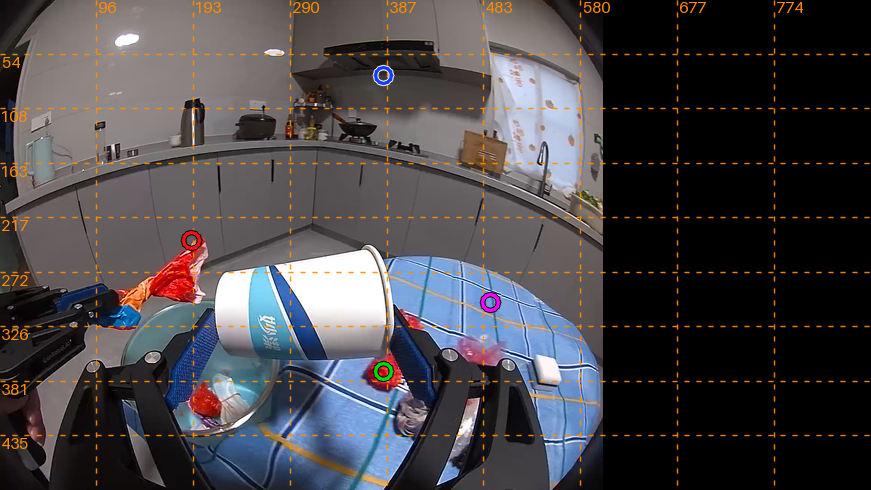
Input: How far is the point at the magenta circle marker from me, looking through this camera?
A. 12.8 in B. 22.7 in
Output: A. 12.8 in
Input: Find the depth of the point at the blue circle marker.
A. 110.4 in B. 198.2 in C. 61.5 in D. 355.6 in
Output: C. 61.5 in
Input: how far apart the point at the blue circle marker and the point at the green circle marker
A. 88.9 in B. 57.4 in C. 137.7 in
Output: A. 88.9 in
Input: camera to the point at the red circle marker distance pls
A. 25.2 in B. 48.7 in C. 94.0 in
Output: B. 48.7 in
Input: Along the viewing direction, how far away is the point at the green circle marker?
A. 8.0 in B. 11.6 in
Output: A. 8.0 in
